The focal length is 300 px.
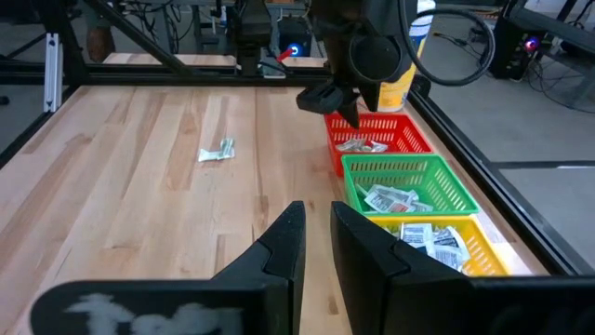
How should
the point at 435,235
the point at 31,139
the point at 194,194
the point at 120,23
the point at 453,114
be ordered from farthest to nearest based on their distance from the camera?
the point at 453,114 → the point at 120,23 → the point at 31,139 → the point at 194,194 → the point at 435,235

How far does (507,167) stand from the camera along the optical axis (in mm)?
2044

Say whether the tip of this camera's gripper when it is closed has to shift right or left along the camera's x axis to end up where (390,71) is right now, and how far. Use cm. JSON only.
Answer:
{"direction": "right", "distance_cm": 9.7}

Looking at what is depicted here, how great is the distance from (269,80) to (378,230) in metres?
0.657

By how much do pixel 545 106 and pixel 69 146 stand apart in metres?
3.600

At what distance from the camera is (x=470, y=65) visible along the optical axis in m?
3.458

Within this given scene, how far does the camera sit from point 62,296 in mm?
34

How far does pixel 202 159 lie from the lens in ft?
1.593

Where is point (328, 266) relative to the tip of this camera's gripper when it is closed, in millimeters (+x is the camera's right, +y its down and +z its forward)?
(27, 98, 248)

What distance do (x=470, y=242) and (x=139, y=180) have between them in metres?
0.444

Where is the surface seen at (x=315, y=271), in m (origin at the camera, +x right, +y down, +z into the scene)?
(0.022, 0.120, 0.352)

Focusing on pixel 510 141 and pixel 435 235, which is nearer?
pixel 435 235

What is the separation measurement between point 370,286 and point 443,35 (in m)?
4.829

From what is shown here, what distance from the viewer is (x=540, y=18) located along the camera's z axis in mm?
3018

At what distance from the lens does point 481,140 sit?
2.291m

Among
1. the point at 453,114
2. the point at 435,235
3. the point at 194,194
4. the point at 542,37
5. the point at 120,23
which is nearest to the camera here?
the point at 435,235

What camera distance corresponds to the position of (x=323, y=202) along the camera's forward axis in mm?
436

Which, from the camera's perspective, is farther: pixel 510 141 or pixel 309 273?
pixel 510 141

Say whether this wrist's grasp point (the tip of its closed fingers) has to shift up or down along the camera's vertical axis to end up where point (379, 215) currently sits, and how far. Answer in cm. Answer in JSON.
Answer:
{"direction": "down", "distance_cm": 3.6}

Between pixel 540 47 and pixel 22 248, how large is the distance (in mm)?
4234

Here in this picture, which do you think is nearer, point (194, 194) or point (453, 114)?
point (194, 194)

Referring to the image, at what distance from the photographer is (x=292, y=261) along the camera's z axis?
64 mm

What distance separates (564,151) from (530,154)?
30.5cm

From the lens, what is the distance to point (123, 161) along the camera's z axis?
18.46 inches

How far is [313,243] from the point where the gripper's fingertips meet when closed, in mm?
283

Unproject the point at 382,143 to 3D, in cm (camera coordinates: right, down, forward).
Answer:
(15.6, -4.4, 55.1)

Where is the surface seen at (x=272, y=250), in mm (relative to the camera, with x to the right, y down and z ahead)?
(-5, 19, 69)
